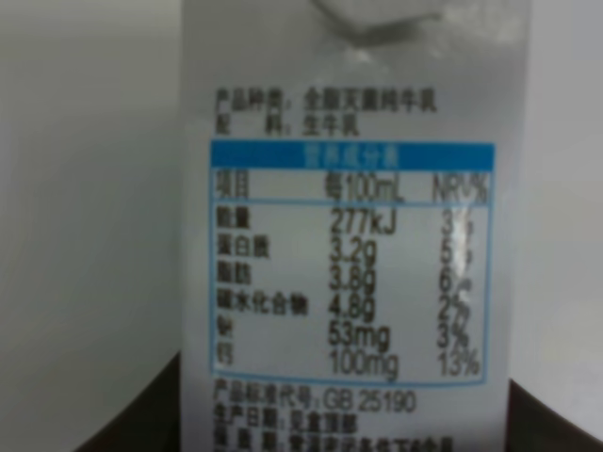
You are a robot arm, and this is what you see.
the spot at (558, 84) distance to camera (mm) = 165
further back: the spot at (304, 164) or the spot at (72, 290) = spot at (72, 290)
extra depth of the spot at (108, 230) over the spot at (484, 371) (mm) = 82
distance from the spot at (108, 230) to the spot at (321, 362) (mm) = 99
